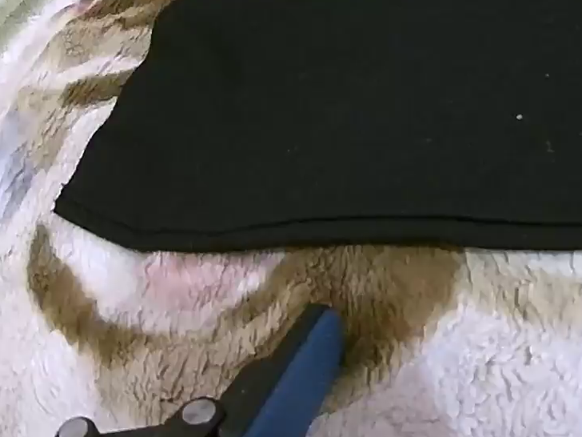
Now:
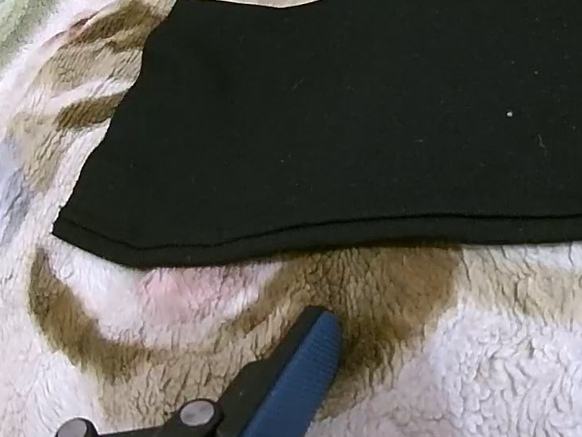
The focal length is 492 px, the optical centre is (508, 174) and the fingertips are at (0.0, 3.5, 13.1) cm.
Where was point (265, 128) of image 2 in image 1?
[280, 116]
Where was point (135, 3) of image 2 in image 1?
out of view
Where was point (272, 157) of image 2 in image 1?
[285, 145]
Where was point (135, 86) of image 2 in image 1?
[143, 66]
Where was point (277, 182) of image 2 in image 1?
[289, 172]
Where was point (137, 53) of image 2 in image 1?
[147, 31]
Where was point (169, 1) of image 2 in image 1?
out of view
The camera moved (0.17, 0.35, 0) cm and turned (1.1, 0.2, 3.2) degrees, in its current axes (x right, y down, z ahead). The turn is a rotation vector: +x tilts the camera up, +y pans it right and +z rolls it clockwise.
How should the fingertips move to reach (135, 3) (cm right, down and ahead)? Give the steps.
In image 1: out of view, so can't triangulate
Estimated depth: about 20.3 cm
Right of the camera: about -20.8 cm
Down from the camera: about -9.5 cm
Offset = (right, down, depth) - fingertips = (-20.8, -9.5, 20.3) - (0.0, 3.5, 13.1) = (-20.8, -13.0, 7.2) cm
If I closed now, would that point be between the fingertips? no
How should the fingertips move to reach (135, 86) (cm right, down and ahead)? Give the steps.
In image 1: (143, 66)
Lens distortion: significant, but it mostly cancels in the depth
Without the rotation = (143, 66) rotated by (-1.1, -0.2, -3.2) degrees = (136, 96)
Parallax in y = 96 - 86 = 10 px
Pixels from centre = 96 - 174 = -78 px
Depth = (focal length * move down - pixels from centre * move ahead) / parallax = (492 * 0.35 - (-78) * 0) / 10 = (172.2 - 0) / 10 = 172.2 / 10 = 17.2 cm
Right of the camera: about -16.8 cm
Down from the camera: about -4.0 cm
Offset = (right, down, depth) - fingertips = (-16.8, -4.0, 17.2) - (0.0, 3.5, 13.1) = (-16.8, -7.5, 4.1) cm
If I closed now, would that point be between the fingertips? no
